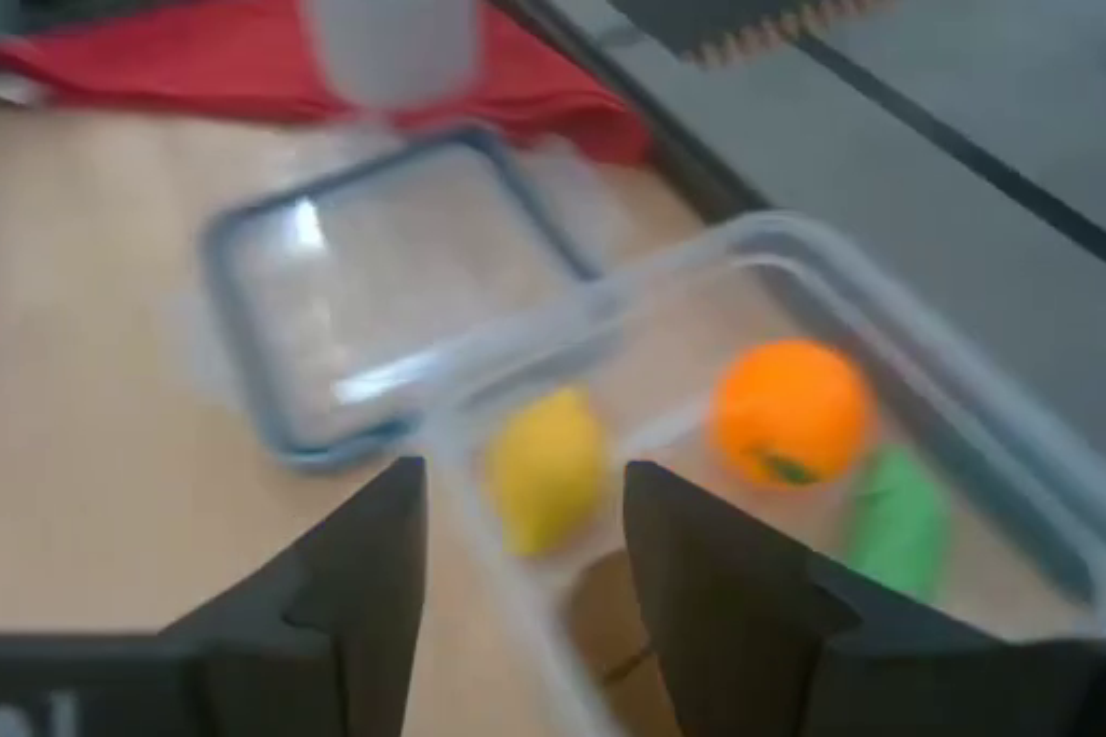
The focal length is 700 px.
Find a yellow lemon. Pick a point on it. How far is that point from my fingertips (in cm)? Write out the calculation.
Where the fingertips would meet: pixel (533, 504), depth ~ 10.9 cm
Yellow lemon: pixel (548, 462), depth ~ 24.5 cm
Forward = object depth - fingertip depth = 24.5 - 10.9 = 13.6 cm
Right of the fingertips ~ 1.9 cm
Down from the fingertips ~ 0.8 cm
Straight-line distance = sqrt(forward**2 + right**2 + down**2) = sqrt(13.6**2 + 1.9**2 + 0.8**2) = 13.8 cm
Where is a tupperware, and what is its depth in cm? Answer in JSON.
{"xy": [984, 373], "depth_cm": 21.8}
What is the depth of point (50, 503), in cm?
30.1
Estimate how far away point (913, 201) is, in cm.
147.5
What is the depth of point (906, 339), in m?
0.24
